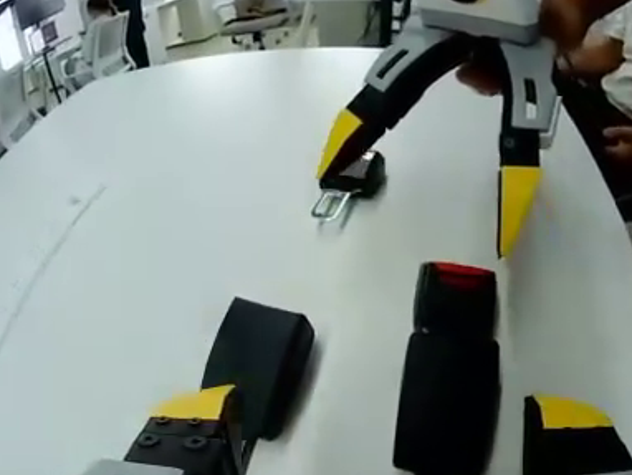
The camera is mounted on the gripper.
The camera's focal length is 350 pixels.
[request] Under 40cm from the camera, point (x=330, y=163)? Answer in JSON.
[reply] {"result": true}
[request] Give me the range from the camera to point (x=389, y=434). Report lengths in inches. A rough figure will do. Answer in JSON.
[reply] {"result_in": 7}
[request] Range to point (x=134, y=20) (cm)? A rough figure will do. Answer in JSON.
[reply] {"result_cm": 221}
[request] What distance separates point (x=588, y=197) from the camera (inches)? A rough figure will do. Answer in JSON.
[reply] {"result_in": 10}
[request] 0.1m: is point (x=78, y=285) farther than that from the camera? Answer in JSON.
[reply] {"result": true}
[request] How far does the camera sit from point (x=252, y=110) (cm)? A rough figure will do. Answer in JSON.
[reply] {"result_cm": 45}
